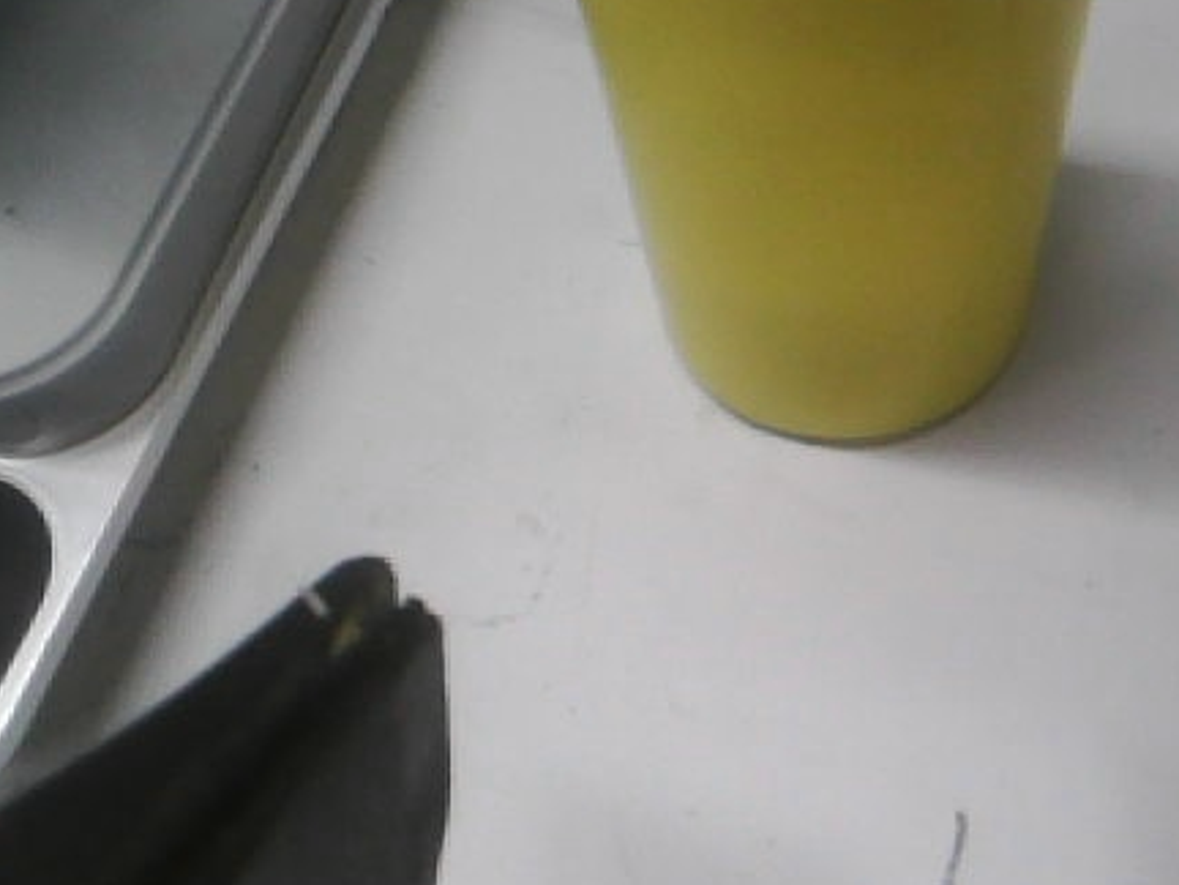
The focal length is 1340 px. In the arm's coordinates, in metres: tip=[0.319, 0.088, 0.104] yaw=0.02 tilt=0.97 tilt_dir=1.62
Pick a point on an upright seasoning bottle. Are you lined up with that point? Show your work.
Upright seasoning bottle: at (839, 36)
Where the gripper would land if it went straight down: (856, 854)
Error right in the picture ≈ 0.003 m
Error up in the picture ≈ 0.057 m
Picture right, in the arm's axes = (cos(yaw), sin(yaw)) = (cos(0.02), sin(0.02)) = (1.000, 0.020)
Picture up, in the arm's axes = (-sin(yaw), cos(yaw)) = (-0.020, 1.000)
Move = error right · picture right + error up · picture up = 0.003 · (1.000, 0.020) + 0.057 · (-0.020, 1.000) = (0.002, 0.057) m
Target = tip + move = (0.319, 0.088) + (0.002, 0.057) = (0.321, 0.145) m
Length of the move = √(0.002² + 0.057²) = 0.057 m
Lined up (within 0.02 m)? 0.057 ≥ 0.02, so no
